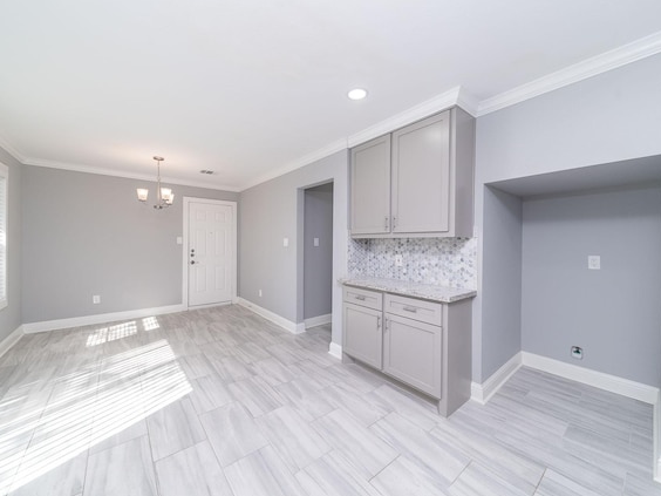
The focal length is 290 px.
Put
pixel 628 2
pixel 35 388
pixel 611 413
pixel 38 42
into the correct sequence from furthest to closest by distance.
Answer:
pixel 35 388 → pixel 611 413 → pixel 38 42 → pixel 628 2

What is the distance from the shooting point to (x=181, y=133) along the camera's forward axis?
3.06 m

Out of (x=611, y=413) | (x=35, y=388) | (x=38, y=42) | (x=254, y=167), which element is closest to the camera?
(x=38, y=42)

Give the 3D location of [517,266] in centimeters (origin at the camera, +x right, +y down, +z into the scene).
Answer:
(189, 19, 287)

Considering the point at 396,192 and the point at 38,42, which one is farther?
the point at 396,192

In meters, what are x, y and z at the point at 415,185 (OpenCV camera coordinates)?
(0.74, -0.54, 2.49)

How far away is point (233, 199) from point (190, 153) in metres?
2.11

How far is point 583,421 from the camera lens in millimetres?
2055

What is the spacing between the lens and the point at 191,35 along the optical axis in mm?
1644

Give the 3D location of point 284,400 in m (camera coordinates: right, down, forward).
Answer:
(-0.38, 1.27, 2.42)

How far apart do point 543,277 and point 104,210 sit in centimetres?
596

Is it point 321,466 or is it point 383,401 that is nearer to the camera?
point 321,466

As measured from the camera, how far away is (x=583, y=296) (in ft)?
8.60

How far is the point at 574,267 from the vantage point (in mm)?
2659

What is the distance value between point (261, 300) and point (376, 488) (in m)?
3.77

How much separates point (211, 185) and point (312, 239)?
2.48m

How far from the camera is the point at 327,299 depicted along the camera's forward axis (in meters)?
4.66

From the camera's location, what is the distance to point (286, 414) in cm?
222

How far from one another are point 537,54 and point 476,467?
253cm

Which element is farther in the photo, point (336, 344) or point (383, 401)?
point (336, 344)

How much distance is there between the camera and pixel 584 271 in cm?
261

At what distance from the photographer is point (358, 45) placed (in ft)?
5.61

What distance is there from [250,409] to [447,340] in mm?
1626
